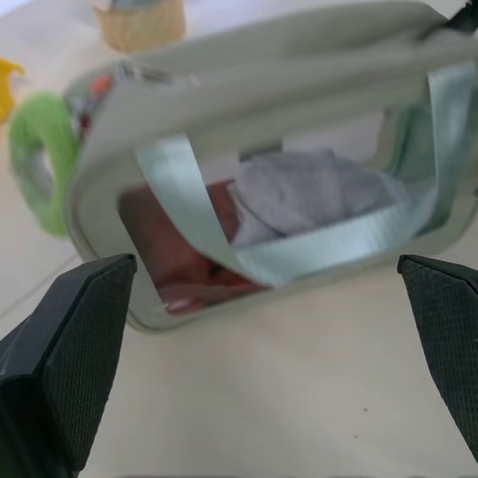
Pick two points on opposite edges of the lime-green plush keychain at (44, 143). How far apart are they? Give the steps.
Real size ≈ 6.8 cm
Endpoints: (44, 92), (44, 229)
Size in pixels = 229 - 92 = 137 px
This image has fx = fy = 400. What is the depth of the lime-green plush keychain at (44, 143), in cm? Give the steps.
Distance = focal length * real size / size in pixels = 400 * 6.8 / 137 = 19.9 cm
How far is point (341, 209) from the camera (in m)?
0.23
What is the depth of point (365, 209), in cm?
22.9
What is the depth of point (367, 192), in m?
0.23
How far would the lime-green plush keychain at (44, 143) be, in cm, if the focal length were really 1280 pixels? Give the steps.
Distance = focal length * real size / size in pixels = 1280 * 6.8 / 137 = 63.5 cm
